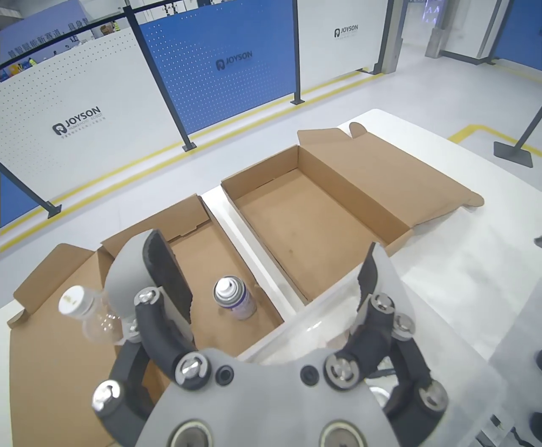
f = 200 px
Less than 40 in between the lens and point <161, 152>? Nope.
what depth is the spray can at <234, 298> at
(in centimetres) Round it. It's 26 cm away.
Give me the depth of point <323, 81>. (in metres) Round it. Approximately 2.54 m.
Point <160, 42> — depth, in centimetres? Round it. About 156 cm from the camera.
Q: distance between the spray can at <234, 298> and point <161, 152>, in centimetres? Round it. I'd say 244 cm.
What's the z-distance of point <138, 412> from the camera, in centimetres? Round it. About 6 cm.
